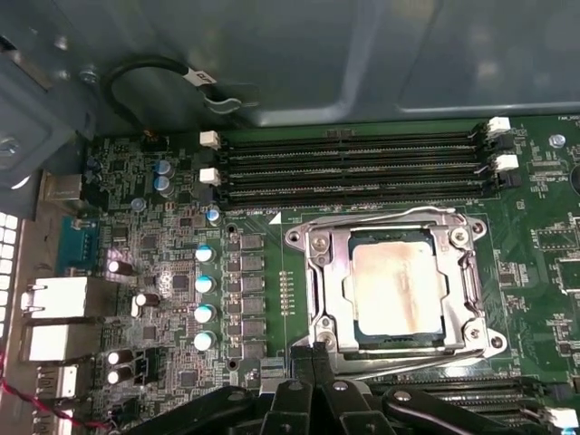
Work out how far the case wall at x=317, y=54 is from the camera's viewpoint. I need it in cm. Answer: 15.2 centimetres
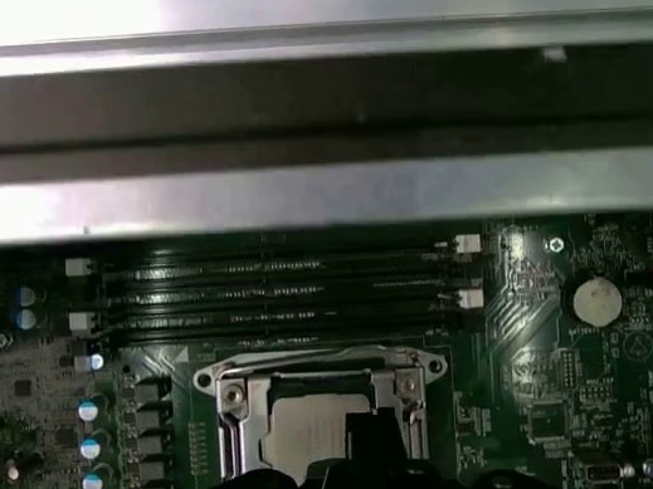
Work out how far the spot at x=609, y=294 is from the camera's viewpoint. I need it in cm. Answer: 19.6 centimetres
